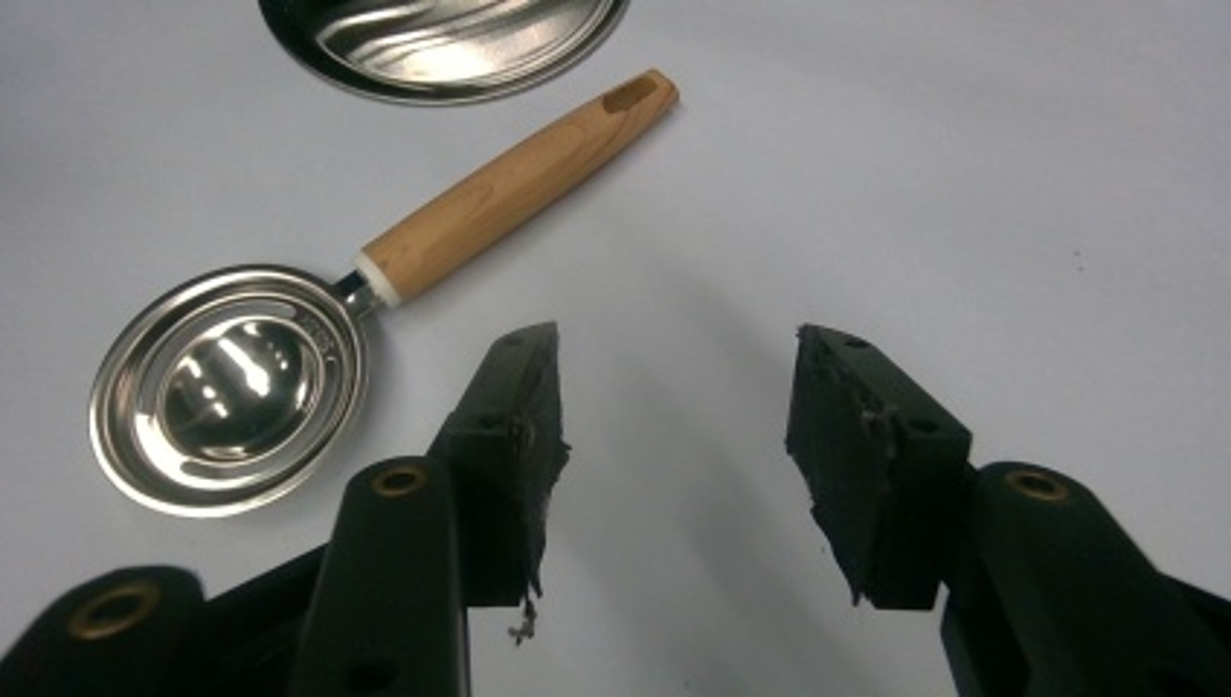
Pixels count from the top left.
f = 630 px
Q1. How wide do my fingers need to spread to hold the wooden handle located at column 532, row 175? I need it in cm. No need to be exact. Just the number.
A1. 2

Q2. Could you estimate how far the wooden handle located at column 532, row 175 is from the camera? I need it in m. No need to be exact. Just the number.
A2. 0.20

